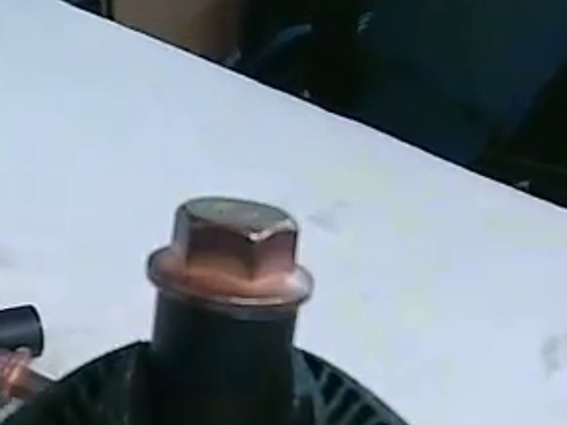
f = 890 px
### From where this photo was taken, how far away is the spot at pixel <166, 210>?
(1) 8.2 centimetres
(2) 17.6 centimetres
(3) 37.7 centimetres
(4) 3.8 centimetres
3

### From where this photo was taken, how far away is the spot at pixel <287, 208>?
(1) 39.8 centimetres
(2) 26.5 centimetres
1

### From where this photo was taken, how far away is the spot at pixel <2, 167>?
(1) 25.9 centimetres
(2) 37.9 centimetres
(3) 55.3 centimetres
2

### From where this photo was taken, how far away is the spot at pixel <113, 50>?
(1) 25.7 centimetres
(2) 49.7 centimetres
2

